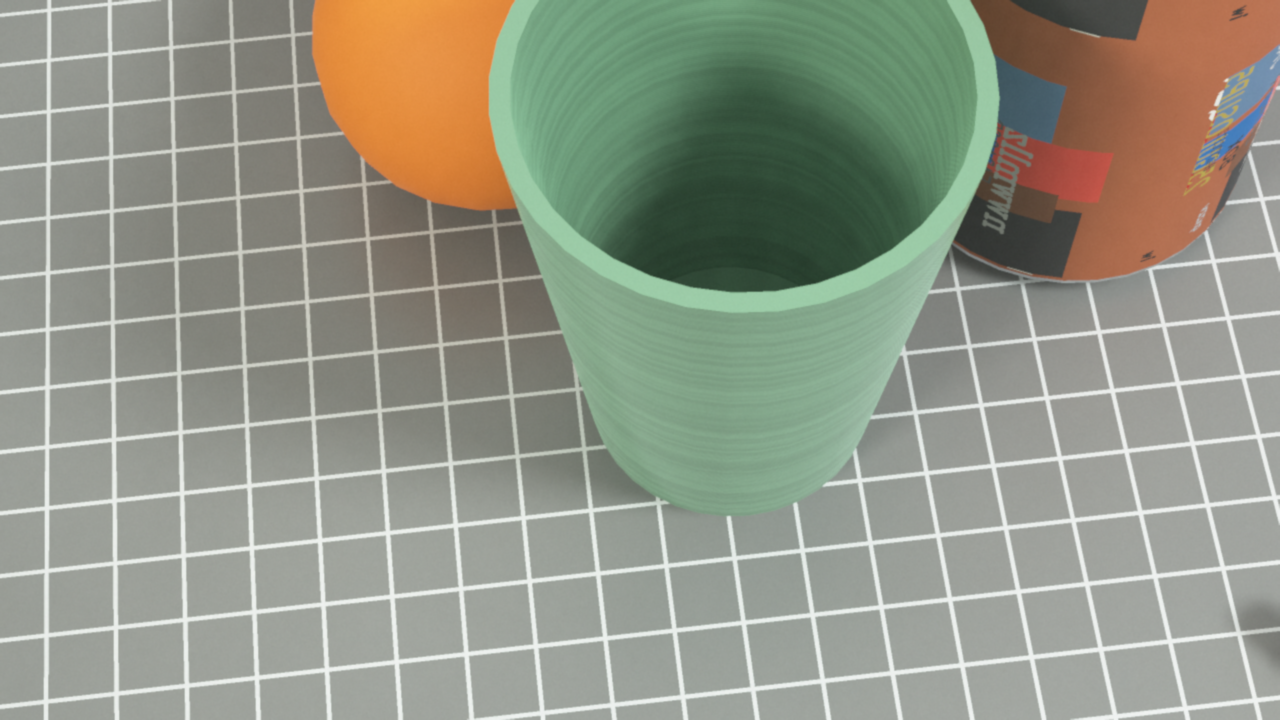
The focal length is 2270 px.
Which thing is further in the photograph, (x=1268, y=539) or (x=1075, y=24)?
(x=1268, y=539)

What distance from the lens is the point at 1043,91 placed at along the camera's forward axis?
1.158 ft

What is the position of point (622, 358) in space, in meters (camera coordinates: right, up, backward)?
(-0.003, 0.000, -0.330)

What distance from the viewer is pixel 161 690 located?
37.6 cm

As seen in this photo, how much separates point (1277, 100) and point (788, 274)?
0.101 metres

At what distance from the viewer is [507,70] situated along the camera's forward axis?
316 mm

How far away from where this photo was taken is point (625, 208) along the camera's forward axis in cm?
37.9

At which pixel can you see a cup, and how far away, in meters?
[736, 204], 0.390 meters

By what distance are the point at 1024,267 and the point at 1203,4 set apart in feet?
0.267

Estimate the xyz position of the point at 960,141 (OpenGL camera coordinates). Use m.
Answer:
(0.045, 0.031, -0.322)

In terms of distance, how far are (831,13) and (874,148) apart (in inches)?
1.02

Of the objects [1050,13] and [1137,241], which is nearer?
[1050,13]

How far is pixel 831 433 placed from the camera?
360mm

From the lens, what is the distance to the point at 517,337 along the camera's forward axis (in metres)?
0.404

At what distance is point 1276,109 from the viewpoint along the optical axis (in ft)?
1.388

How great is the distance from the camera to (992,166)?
378mm

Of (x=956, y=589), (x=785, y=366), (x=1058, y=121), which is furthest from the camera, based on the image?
(x=956, y=589)

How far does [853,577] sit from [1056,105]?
86 mm
